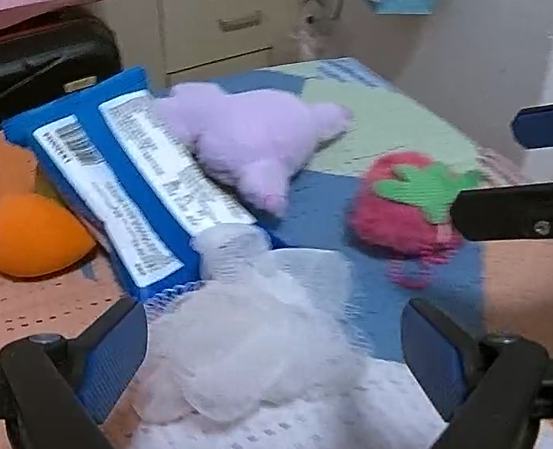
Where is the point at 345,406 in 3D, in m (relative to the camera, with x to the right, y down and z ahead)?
(0.026, 0.070, 0.218)

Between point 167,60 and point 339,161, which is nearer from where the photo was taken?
point 339,161

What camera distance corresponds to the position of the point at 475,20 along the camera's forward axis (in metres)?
0.835

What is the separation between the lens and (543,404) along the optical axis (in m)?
0.090

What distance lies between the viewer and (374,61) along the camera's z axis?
3.704 feet

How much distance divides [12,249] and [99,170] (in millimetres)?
54

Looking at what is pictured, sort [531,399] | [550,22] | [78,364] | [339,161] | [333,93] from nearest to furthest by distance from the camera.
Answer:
[531,399]
[78,364]
[339,161]
[333,93]
[550,22]

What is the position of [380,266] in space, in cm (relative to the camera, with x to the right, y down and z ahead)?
(4.9, 2.0, 27.7)

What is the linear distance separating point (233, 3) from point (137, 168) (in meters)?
0.997

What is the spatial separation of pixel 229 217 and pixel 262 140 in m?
0.052

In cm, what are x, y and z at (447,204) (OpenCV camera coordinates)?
(8.0, -0.9, 26.7)

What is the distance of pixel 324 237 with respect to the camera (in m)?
0.294

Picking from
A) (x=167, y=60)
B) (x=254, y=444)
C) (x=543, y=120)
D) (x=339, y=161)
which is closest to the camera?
(x=254, y=444)

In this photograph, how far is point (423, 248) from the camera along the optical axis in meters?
0.268

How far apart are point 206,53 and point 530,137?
104.0cm

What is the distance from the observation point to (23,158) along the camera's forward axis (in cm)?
34.4

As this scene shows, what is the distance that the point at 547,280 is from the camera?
271 mm

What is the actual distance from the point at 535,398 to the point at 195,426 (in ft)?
0.497

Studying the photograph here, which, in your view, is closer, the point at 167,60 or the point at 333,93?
the point at 333,93

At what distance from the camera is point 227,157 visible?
297mm

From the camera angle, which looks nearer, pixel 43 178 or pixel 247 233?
pixel 247 233

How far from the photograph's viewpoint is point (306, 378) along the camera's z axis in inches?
8.35

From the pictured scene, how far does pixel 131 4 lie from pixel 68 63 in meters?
0.297
